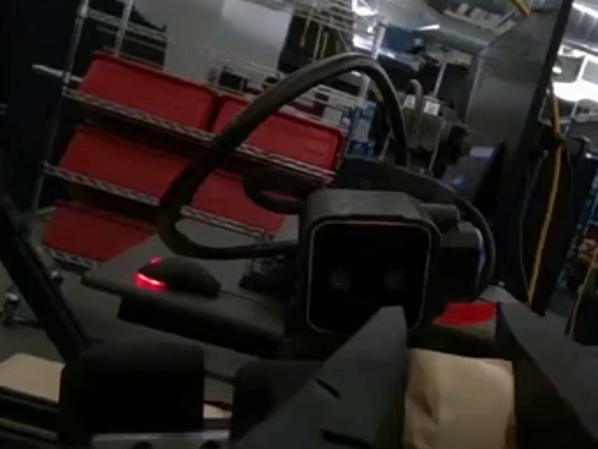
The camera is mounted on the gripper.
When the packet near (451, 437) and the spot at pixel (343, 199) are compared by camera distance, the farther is the spot at pixel (343, 199).
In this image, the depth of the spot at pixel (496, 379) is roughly 3 in.
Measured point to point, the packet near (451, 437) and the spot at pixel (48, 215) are 119 in apart.
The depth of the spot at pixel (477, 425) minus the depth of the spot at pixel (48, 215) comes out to -110 in.
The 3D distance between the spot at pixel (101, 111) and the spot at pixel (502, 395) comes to 114 in.
